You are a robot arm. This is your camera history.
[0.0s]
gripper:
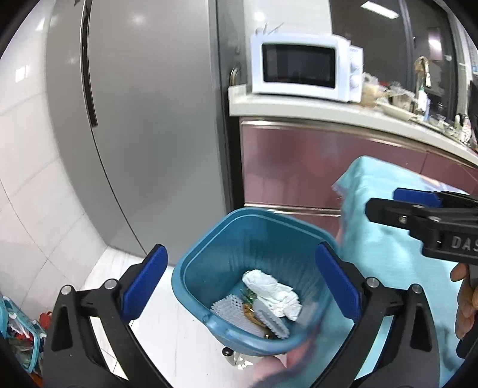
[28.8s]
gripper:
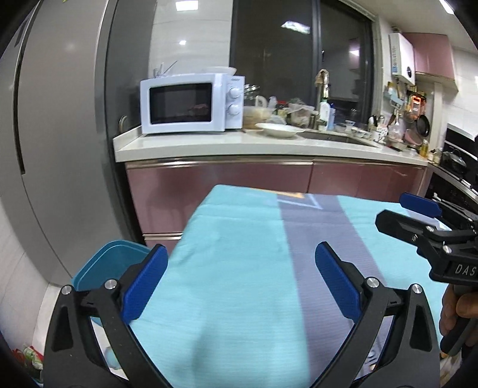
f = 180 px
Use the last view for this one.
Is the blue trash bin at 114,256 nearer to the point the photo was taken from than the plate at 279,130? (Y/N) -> Y.
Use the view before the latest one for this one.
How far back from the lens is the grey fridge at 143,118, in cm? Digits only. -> 45.5
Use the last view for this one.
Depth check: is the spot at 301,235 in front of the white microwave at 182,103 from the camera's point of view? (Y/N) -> Y.
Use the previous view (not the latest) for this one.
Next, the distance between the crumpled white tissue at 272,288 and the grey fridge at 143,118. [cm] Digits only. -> 54.5
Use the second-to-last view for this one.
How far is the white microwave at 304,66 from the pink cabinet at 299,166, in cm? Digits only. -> 37.9
